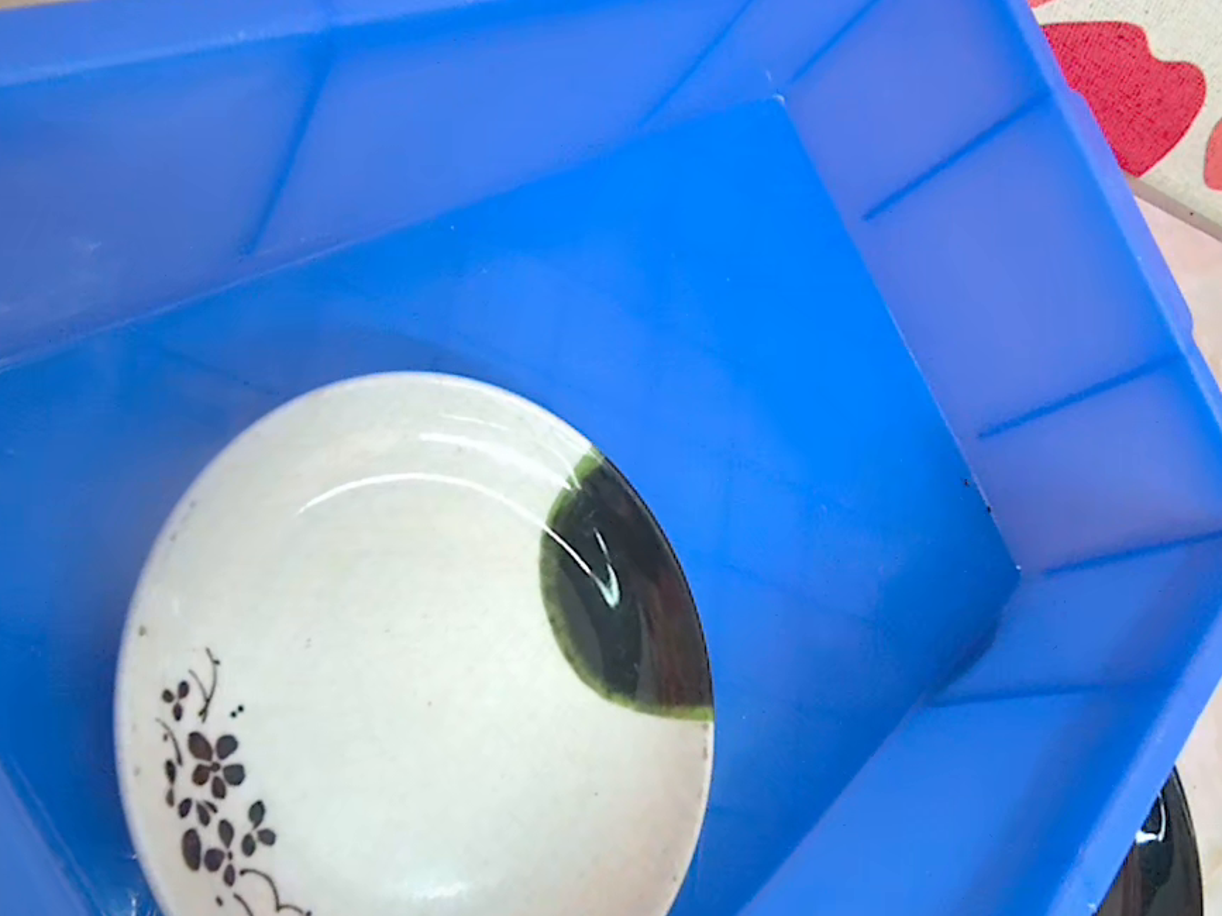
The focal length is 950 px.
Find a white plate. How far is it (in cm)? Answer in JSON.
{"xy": [412, 671], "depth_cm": 23.8}
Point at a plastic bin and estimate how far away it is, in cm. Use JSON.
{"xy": [694, 172], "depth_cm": 34.7}
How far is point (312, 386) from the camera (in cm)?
25.1
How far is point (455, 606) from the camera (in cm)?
24.8
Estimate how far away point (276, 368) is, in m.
0.247
